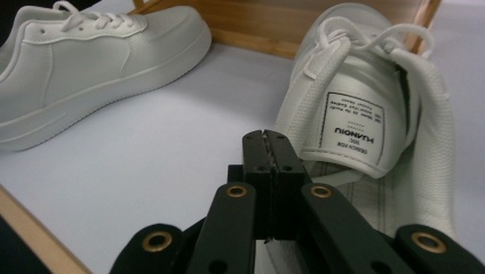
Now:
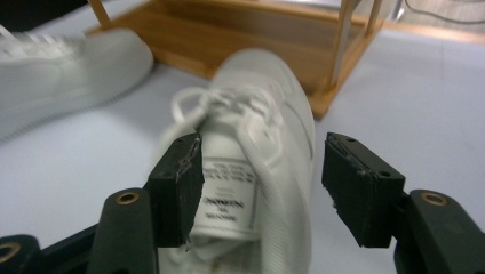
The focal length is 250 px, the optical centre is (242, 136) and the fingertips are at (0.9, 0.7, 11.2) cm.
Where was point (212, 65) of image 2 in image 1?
[274, 39]
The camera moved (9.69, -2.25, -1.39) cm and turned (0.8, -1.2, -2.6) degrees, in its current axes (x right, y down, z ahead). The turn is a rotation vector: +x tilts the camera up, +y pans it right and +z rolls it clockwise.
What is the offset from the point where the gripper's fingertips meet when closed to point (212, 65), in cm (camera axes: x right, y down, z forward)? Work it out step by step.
In image 1: (274, 39)
Lens distortion: small
Without the rotation = (274, 39) rotated by (-0.8, 1.2, 2.6) degrees = (283, 44)
Disparity in x = 283 - 212 = 71 px
Pixels from centre = 283 - 242 = 41 px
Depth = (focal length * move right - pixels from centre * move ahead) / disparity = (250 * 9.69 - 41 * (-1.39)) / 71 = (2422.5 - (-56.99)) / 71 = 2479.49 / 71 = 34.9 cm
Right of the camera = (x - centre x) * depth / focal length = (212 - 242) * 34.9 / 250 = -4.2 cm
Down from the camera = (y - centre y) * depth / focal length = (65 - 136) * 34.9 / 250 = -9.9 cm
From the fingertips = (right, down, depth) - fingertips = (-4.2, -9.9, 34.9) - (0.9, 0.7, 11.2) = (-5.1, -10.6, 23.7) cm
Between the fingers? no
